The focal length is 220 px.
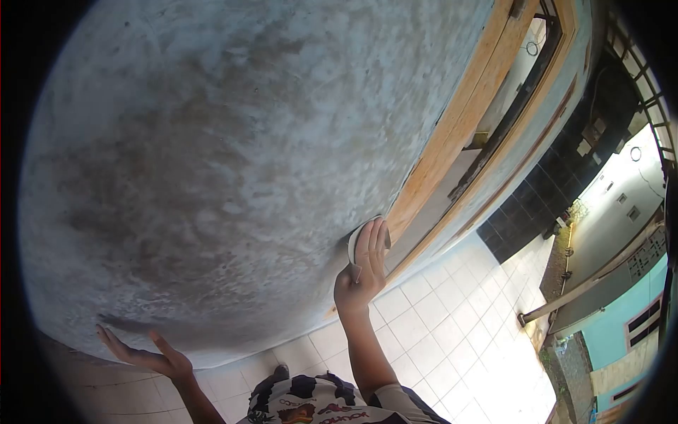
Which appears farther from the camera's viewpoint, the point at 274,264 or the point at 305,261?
the point at 305,261

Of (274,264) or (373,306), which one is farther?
(373,306)

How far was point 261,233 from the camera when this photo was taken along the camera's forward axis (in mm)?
210

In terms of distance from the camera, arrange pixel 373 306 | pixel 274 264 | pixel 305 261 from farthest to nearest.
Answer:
pixel 373 306
pixel 305 261
pixel 274 264

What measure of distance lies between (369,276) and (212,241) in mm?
221

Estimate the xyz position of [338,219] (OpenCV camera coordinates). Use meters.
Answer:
(-0.016, 0.004, 0.274)

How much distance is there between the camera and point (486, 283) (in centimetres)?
211.5

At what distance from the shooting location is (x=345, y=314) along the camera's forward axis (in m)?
0.35

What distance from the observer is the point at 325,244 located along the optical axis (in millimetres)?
310

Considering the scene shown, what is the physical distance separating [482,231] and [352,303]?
2.75 metres

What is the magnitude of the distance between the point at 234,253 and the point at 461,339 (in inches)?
84.31

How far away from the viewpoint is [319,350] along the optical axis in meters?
1.38

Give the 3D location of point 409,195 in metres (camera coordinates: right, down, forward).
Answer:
(0.093, -0.034, 0.338)

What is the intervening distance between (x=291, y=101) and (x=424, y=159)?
0.20 meters

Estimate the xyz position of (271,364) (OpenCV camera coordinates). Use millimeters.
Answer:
(-570, 1066, 1228)

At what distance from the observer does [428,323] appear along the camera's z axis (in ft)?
5.50

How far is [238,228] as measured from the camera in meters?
0.18

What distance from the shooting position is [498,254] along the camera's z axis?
2.42m

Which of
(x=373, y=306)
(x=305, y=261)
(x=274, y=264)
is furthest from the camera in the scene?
(x=373, y=306)

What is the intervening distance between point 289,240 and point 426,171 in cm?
21.6

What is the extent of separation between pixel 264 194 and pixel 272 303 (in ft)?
1.09

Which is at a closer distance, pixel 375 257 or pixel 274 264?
pixel 274 264

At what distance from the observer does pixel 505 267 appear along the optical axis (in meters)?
2.34
